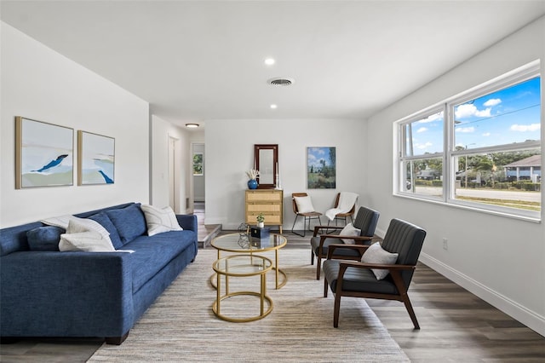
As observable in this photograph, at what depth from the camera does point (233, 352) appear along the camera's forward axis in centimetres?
192

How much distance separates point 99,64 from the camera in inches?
120

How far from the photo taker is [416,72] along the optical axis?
130 inches

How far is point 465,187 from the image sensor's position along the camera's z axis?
3.22 metres

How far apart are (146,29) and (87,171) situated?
6.18 feet

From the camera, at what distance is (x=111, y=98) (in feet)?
12.1

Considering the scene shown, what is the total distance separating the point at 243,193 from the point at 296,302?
146 inches

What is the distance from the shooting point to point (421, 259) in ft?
12.8

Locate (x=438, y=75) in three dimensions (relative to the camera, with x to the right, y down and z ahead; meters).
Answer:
(2.11, -1.34, 3.37)

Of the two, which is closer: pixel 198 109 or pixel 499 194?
pixel 499 194

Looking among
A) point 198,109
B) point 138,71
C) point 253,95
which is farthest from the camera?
point 198,109

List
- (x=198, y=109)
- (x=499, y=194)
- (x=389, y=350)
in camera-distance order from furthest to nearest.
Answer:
(x=198, y=109) > (x=499, y=194) > (x=389, y=350)

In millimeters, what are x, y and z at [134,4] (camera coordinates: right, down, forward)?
(-1027, -1320, 1990)

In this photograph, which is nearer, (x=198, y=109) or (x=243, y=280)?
(x=243, y=280)

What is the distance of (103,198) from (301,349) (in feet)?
10.1

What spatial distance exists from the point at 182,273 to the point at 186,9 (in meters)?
2.88

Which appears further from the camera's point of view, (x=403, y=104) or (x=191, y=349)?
(x=403, y=104)

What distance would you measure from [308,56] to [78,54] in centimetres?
242

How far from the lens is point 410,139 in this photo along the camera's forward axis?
4559 mm

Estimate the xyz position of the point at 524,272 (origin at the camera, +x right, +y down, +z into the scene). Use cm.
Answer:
(216, 78, 229)

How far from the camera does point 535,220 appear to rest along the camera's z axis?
2.20 meters

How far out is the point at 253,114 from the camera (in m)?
5.65

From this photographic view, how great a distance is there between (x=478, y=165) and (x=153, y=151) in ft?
18.0
